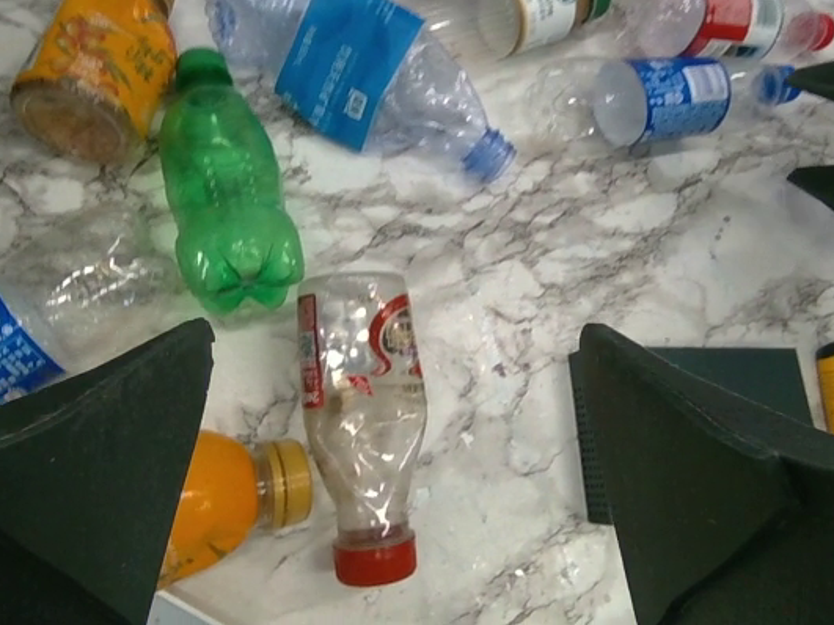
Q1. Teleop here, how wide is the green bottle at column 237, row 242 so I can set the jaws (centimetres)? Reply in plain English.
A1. Just about 5.7 cm.

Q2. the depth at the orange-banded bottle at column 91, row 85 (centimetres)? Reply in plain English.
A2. About 29.3 cm from the camera.

